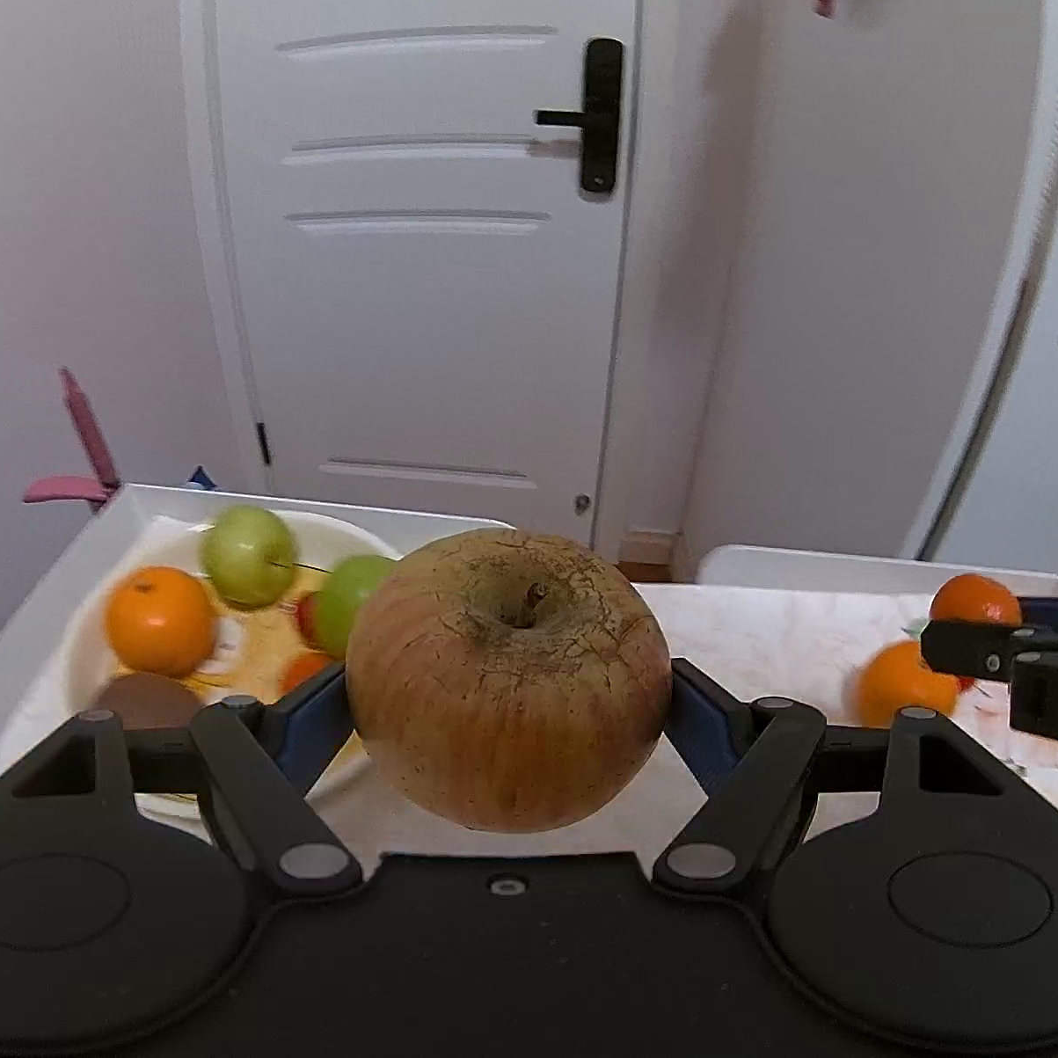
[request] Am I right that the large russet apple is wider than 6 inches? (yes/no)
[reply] no
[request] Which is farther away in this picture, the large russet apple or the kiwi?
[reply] the kiwi
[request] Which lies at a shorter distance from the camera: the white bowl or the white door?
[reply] the white bowl
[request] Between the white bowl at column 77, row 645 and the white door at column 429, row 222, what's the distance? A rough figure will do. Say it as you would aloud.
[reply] forty inches
